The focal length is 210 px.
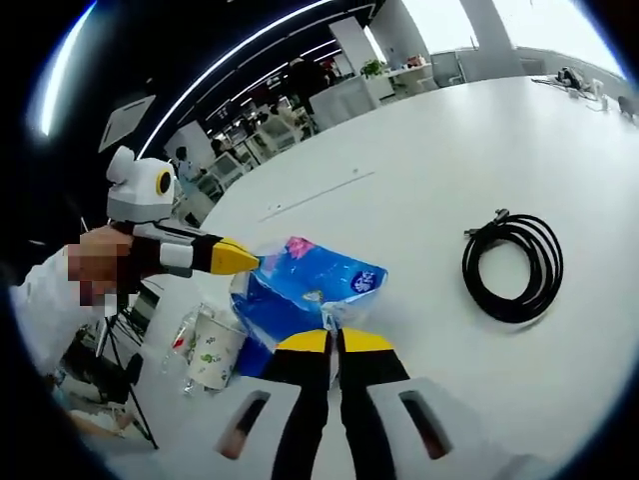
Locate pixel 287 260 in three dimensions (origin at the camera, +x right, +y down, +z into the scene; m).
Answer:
(-0.039, 0.025, 0.190)

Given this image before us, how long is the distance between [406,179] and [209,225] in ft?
2.419

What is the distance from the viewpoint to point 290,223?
41.2 centimetres

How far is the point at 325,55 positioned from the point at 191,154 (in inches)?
177.00

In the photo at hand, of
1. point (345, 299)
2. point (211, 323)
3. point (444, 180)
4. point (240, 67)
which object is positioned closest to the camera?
point (345, 299)

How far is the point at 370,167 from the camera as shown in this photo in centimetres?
42.3

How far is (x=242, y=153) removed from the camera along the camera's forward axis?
3.186m

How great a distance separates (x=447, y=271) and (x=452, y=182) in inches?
6.19

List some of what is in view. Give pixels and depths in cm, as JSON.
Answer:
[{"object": "patterned paper cup", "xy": [215, 350], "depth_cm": 17.8}]

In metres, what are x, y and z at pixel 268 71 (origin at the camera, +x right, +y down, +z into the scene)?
(-1.601, -4.165, 4.097)

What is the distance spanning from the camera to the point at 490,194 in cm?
22.0

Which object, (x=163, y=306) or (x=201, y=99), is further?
(x=201, y=99)

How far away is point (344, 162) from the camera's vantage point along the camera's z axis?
0.504m

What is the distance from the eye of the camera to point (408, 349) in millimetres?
154

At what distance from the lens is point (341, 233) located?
0.312 m

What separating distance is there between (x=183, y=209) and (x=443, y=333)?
5.214 meters

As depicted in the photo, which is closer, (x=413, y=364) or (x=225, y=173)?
(x=413, y=364)

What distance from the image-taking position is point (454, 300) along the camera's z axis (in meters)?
0.164
